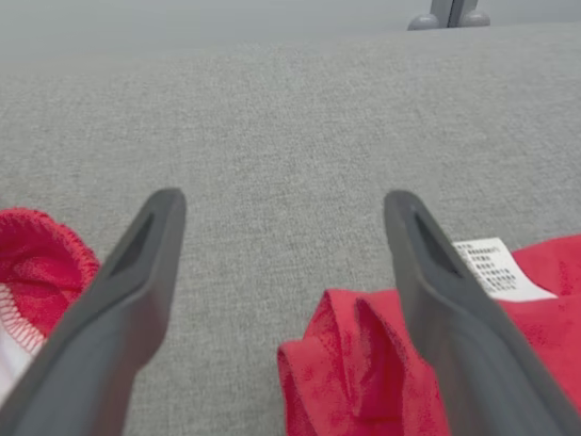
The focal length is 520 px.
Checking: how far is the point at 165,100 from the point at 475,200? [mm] The distance is about 176 millimetres.
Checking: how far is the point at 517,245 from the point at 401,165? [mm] The distance is about 63 millimetres.
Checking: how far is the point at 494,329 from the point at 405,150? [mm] The distance is about 188 millimetres.
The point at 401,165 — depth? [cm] Roughly 24.2 centimetres.
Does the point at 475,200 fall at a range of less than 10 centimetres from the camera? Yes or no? no
